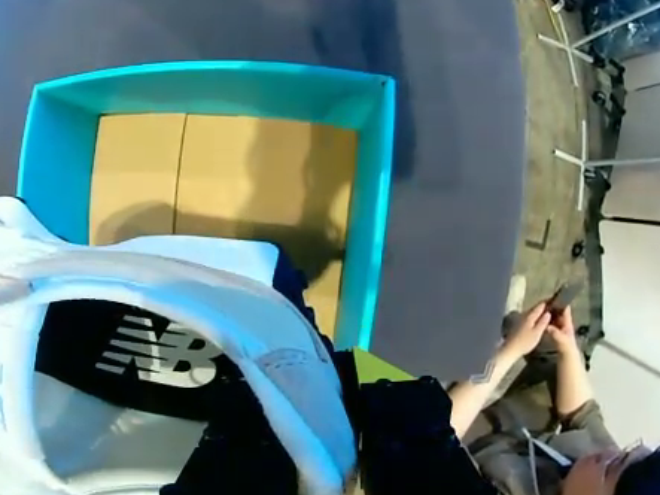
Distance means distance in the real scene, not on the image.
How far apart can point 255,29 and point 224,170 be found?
193 millimetres

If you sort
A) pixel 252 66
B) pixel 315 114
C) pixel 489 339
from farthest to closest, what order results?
pixel 489 339 > pixel 315 114 > pixel 252 66

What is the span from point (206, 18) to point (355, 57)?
213mm

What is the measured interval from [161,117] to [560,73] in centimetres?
172.8

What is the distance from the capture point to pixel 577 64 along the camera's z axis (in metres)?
1.085

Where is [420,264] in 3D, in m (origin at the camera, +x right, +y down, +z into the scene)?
(0.113, 0.022, 0.382)

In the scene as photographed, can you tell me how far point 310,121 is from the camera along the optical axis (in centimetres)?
34.4

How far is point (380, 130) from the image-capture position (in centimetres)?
23.2

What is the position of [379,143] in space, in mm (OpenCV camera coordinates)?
(38, -80, 233)

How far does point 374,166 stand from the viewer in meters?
0.247

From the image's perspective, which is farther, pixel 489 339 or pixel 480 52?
pixel 489 339

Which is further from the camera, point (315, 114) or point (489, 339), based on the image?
point (489, 339)

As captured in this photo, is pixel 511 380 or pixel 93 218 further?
pixel 511 380

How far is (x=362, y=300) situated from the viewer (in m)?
0.247

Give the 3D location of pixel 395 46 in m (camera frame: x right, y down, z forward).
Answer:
(0.085, -0.256, 0.339)

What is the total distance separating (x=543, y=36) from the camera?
3.443 ft

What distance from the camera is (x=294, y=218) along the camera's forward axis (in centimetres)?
35.9

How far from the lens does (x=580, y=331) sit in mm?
1276

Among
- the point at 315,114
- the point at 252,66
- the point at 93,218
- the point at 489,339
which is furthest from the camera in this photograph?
the point at 489,339

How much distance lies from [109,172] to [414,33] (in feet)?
1.470

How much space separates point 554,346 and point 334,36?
0.791 meters

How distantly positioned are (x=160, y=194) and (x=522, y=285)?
1359 millimetres

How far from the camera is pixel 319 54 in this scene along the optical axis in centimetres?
33.6
